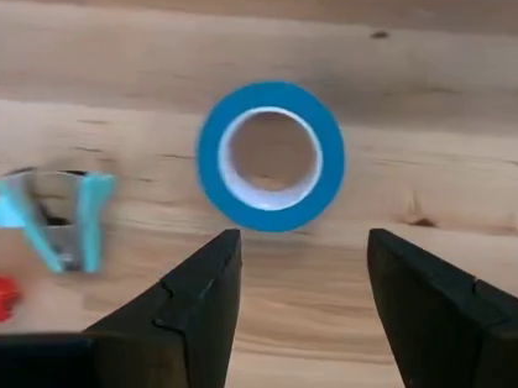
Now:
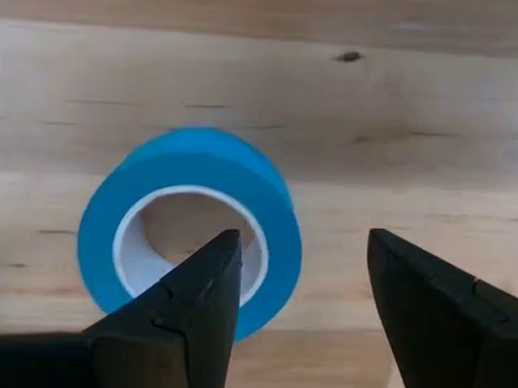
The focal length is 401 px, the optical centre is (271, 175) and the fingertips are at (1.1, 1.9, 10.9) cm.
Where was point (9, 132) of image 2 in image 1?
[150, 83]
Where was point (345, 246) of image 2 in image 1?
[377, 176]
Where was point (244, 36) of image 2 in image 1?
[308, 21]
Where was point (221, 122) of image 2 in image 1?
[293, 78]
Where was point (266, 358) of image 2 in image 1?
[315, 270]
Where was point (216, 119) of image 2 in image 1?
[290, 76]
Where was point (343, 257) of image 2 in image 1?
[374, 185]
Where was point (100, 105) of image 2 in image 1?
[214, 65]
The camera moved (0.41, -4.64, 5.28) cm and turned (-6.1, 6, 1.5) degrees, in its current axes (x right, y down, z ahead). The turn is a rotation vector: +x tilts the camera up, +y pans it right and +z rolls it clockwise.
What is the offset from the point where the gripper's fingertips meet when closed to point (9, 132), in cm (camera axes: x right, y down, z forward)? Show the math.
Same point in image 1: (150, 83)
Lens distortion: small
Without the rotation = (150, 83) rotated by (6.1, -6, -1.5) degrees = (95, 36)
Disparity in y = 36 - 132 = -96 px
Pixels from centre = 36 - 175 = -139 px
Depth = (focal length * move down - pixels from centre * move ahead) / disparity = (401 * (-4.64) - (-139) * 5.28) / (-96) = (-1860.64 - (-733.92)) / (-96) = -1126.72 / (-96) = 11.7 cm
Right of the camera = (x - centre x) * depth / focal length = (9 - 271) * 11.7 / 401 = -7.6 cm
Down from the camera = (y - centre y) * depth / focal length = (132 - 175) * 11.7 / 401 = -1.3 cm
Offset = (right, down, depth) - fingertips = (-7.6, -1.3, 11.7) - (1.1, 1.9, 10.9) = (-8.7, -3.2, 0.8) cm
Between the fingers? no
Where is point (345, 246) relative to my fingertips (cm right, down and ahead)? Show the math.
Same point in image 1: (377, 176)
Lens distortion: small
Without the rotation = (377, 176) rotated by (6.1, -6, -1.5) degrees = (333, 131)
Disparity in y = 131 - 246 = -115 px
Pixels from centre = 131 - 175 = -44 px
Depth = (focal length * move down - pixels from centre * move ahead) / disparity = (401 * (-4.64) - (-44) * 5.28) / (-115) = (-1860.64 - (-232.32)) / (-115) = -1628.32 / (-115) = 14.2 cm
Right of the camera = (x - centre x) * depth / focal length = (345 - 271) * 14.2 / 401 = 2.6 cm
Down from the camera = (y - centre y) * depth / focal length = (246 - 175) * 14.2 / 401 = 2.5 cm
Offset = (right, down, depth) - fingertips = (2.6, 2.5, 14.2) - (1.1, 1.9, 10.9) = (1.5, 0.6, 3.3) cm
Between the fingers? no
